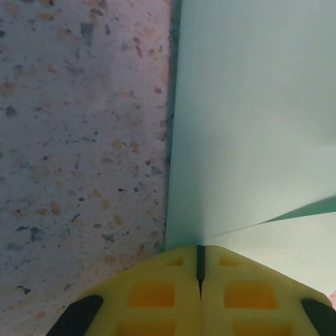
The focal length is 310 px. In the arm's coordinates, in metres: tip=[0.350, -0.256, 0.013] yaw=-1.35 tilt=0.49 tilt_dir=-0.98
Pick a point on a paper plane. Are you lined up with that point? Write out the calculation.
Paper plane: at (294, 99)
Where the gripper would land: (198, 257)
Offset right in the picture ≈ 0.032 m
Offset up in the picture ≈ 0.045 m
Picture right, in the arm's axes = (cos(yaw), sin(yaw)) = (cos(-1.35), sin(-1.35)) = (0.219, -0.976)
Picture up, in the arm's axes = (-sin(yaw), cos(yaw)) = (0.976, 0.219)
Move = offset right × picture right + offset up × picture up = 0.032 × (0.219, -0.976) + 0.045 × (0.976, 0.219) = (0.051, -0.021) m
Goal = tip + move = (0.350, -0.256) + (0.051, -0.021) = (0.401, -0.277) m
Length of the move = √(0.051² + (-0.021)²) = 0.055 m
Lined up (within 0.02 m)? 0.055 ≥ 0.02, so no
